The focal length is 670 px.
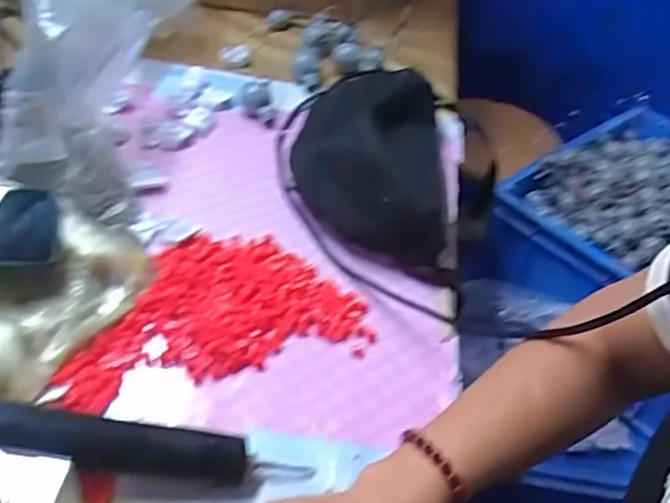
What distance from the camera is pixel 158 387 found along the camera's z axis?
506mm

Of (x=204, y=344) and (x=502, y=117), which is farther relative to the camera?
(x=502, y=117)

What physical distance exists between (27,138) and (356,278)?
0.987 ft

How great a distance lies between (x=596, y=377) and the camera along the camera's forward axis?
1.336ft

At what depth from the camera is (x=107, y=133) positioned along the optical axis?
2.289 feet

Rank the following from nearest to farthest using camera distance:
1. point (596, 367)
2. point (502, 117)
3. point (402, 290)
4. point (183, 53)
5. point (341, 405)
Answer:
1. point (596, 367)
2. point (341, 405)
3. point (402, 290)
4. point (183, 53)
5. point (502, 117)

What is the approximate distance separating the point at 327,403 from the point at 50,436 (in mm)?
189

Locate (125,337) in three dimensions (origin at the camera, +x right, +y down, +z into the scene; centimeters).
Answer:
(-16.1, 6.6, 52.3)

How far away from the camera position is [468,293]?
987 mm

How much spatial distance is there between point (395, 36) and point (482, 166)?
229 millimetres

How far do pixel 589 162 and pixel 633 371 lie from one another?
75.2cm

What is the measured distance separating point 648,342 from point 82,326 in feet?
1.285

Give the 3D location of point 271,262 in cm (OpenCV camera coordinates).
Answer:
(-5.6, 1.0, 59.3)

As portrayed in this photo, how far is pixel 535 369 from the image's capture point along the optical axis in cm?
41.8

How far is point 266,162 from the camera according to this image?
0.719 metres

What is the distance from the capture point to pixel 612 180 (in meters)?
1.048

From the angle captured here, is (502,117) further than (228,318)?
Yes

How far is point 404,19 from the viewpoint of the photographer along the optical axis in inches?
40.28

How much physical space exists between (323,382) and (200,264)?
150 millimetres

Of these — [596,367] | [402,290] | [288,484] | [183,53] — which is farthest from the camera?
[183,53]

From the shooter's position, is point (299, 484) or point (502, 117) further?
point (502, 117)

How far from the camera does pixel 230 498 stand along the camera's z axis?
444 mm

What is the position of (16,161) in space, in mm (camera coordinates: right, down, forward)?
(-265, -75, 570)
